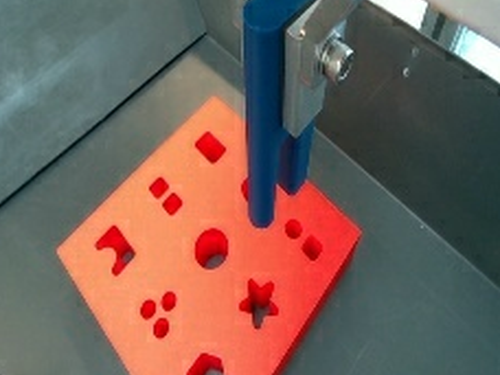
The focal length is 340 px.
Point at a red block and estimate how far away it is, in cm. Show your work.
Position in the image: (174, 266)
Opposite edges: (118, 188), (285, 356)
Span in the image = √((285 - 118)² + (356 - 188)²) = 237 px
Real span ≈ 22.8 cm
Distance from the camera = focal length · real span / span in the image = 340 · 22.8 / 237 = 32.7 cm
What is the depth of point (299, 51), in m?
0.11
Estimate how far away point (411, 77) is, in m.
0.38
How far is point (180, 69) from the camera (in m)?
0.55
